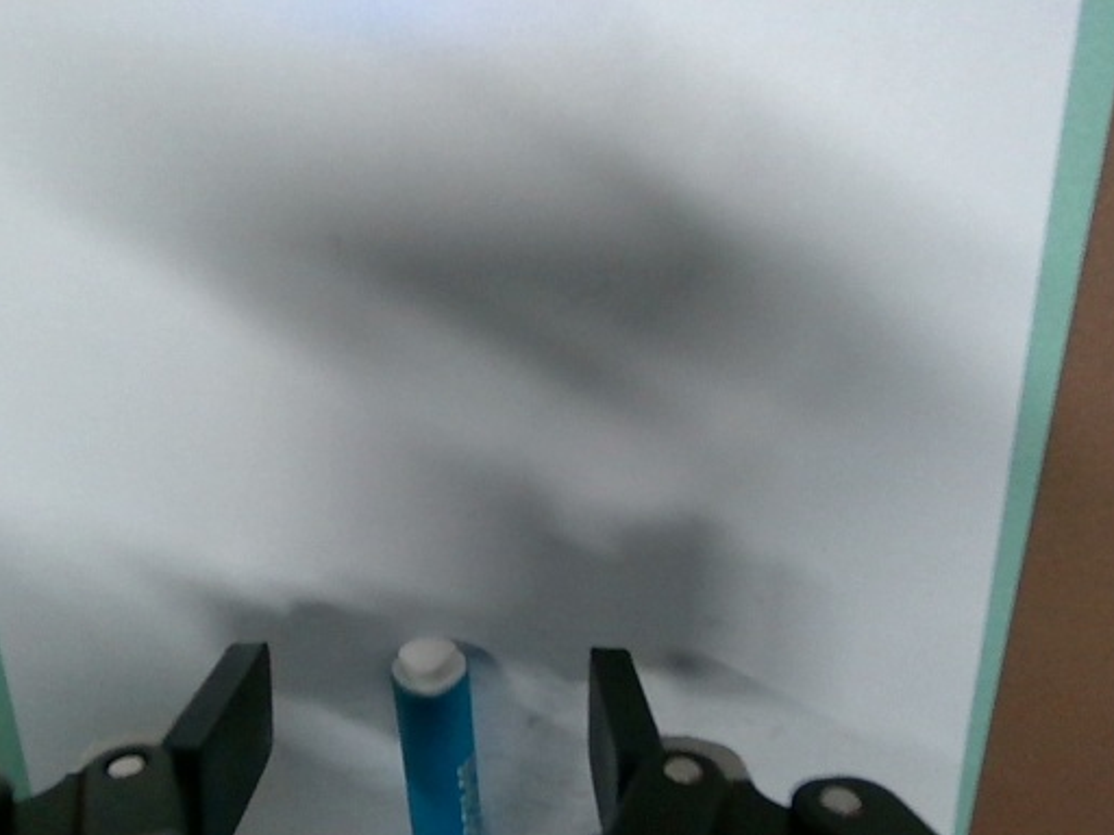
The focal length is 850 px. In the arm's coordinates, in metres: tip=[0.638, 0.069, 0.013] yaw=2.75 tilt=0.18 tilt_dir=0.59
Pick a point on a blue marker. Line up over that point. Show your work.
Blue marker: at (436, 783)
Spot straight below the gripper: (438, 678)
Gap right in the picture ≈ -0.001 m
Gap up in the picture ≈ -0.024 m
Picture right, in the arm's axes = (cos(yaw), sin(yaw)) = (cos(2.75), sin(2.75)) = (-0.924, 0.382)
Picture up, in the arm's axes = (-sin(yaw), cos(yaw)) = (-0.382, -0.924)
Move = gap right × picture right + gap up × picture up = -0.001 × (-0.924, 0.382) + (-0.024) × (-0.382, -0.924) = (0.010, 0.022) m
Goal = tip + move = (0.638, 0.069) + (0.010, 0.022) = (0.648, 0.091) m
Distance to move = √(0.010² + 0.022²) = 0.024 m
Lined up to begin with (within 0.02 m)? 0.024 ≥ 0.02, so no
